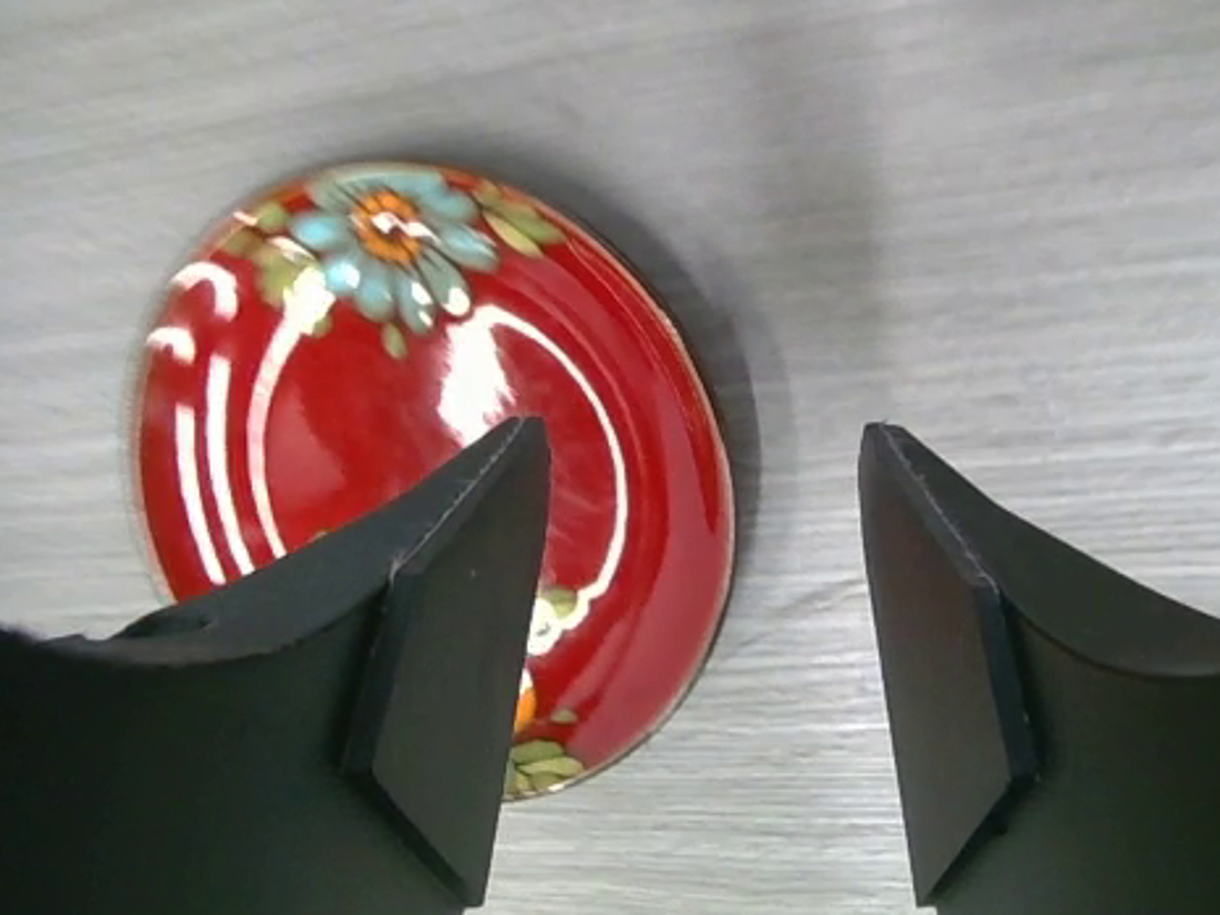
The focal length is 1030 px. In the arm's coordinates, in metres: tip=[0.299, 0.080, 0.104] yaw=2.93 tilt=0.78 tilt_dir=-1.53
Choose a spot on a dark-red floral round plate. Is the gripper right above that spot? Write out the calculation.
Dark-red floral round plate: pixel (379, 310)
Where the gripper would land: (797, 353)
Error right in the image: about -0.100 m
Error up in the image: about 0.008 m
Image right, in the arm's axes = (cos(yaw), sin(yaw)) = (cos(2.93), sin(2.93)) = (-0.978, 0.210)
Image up, in the arm's axes = (-sin(yaw), cos(yaw)) = (-0.210, -0.978)
Move = error right * image right + error up * image up = -0.100 * (-0.978, 0.210) + 0.008 * (-0.210, -0.978) = (0.096, -0.029) m
New position = tip + move = (0.299, 0.080) + (0.096, -0.029) = (0.395, 0.051) m
Distance to move = sqrt(0.096^2 + (-0.029)^2) = 0.100 m
Lined up (within 0.02 m)? 0.100 >= 0.02, so no
